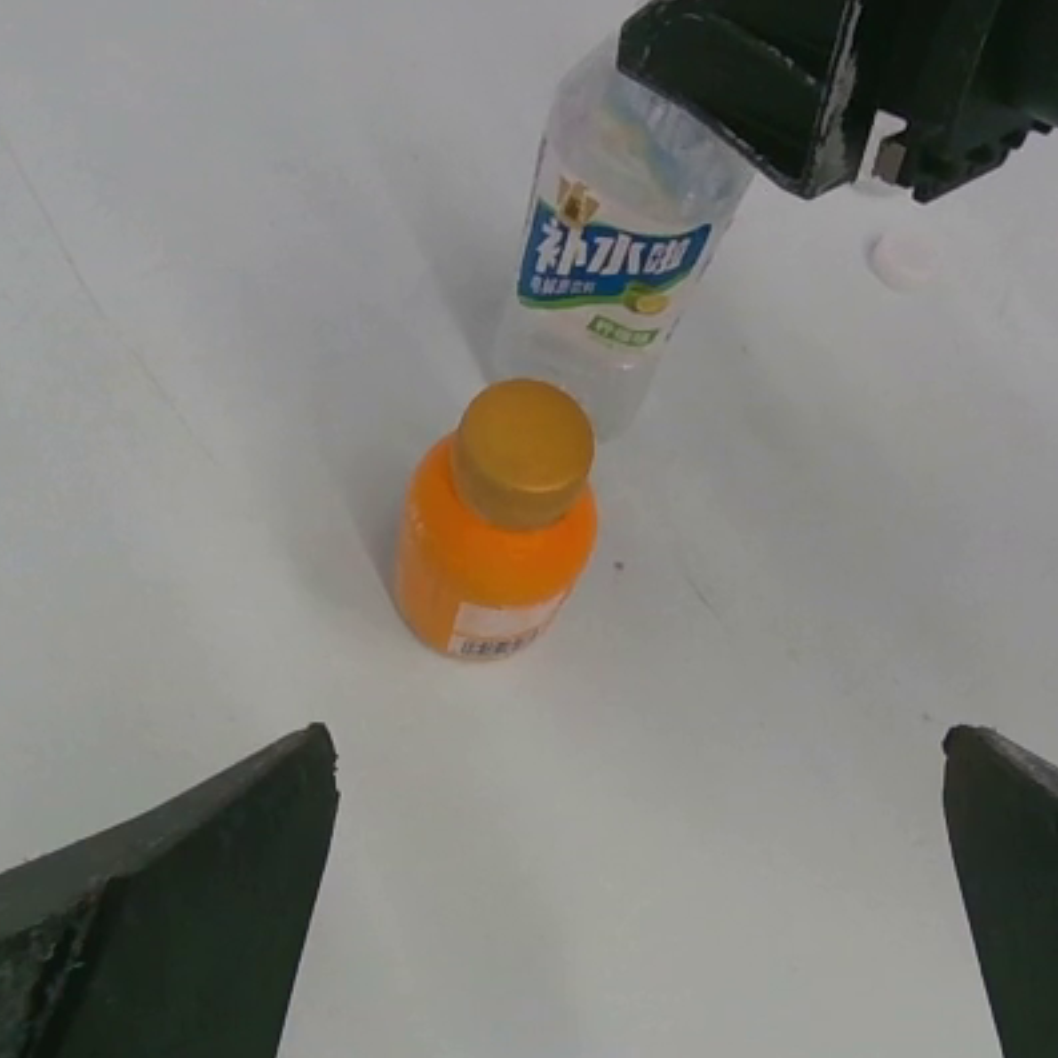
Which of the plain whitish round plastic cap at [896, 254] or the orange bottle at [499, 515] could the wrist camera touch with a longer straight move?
The plain whitish round plastic cap
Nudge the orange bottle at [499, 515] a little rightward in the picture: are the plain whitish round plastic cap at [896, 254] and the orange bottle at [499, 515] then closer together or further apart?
Closer together
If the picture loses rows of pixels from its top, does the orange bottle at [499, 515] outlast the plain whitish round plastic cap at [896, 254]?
Yes
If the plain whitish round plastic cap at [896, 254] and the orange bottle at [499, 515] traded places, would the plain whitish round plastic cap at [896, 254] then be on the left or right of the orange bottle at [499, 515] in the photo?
Left
